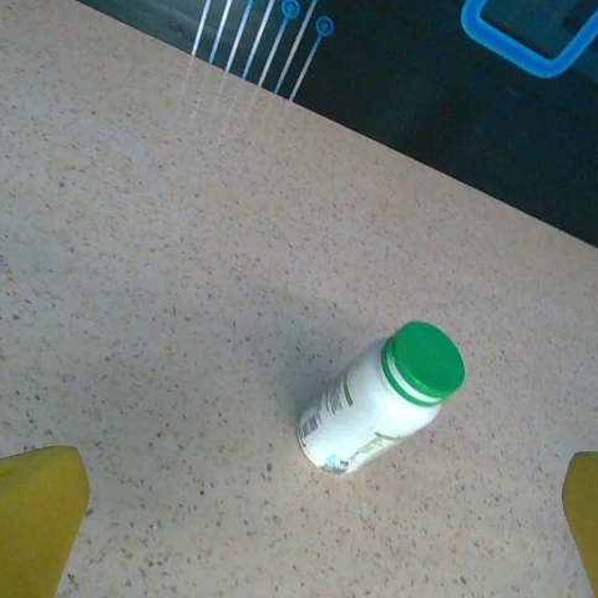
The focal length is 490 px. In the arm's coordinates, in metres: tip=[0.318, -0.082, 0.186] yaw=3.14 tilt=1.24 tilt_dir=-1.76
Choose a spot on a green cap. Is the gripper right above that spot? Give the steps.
Green cap: at (427, 359)
Where the gripper would land: below the image
Gap right in the image: about 0.089 m
Gap up in the image: about 0.095 m
Image right, in the arm's axes = (cos(yaw), sin(yaw)) = (cos(3.14), sin(3.14)) = (-1.000, 0.002)
Image up, in the arm's axes = (-sin(yaw), cos(yaw)) = (-0.002, -1.000)
Move = gap right * image right + gap up * image up = 0.089 * (-1.000, 0.002) + 0.095 * (-0.002, -1.000) = (-0.089, -0.095) m
Goal = tip + move = (0.318, -0.082) + (-0.089, -0.095) = (0.229, -0.177) m
Distance to move = sqrt((-0.089)^2 + (-0.095)^2) = 0.130 m
Lined up (within 0.02 m)? 0.130 >= 0.02, so no
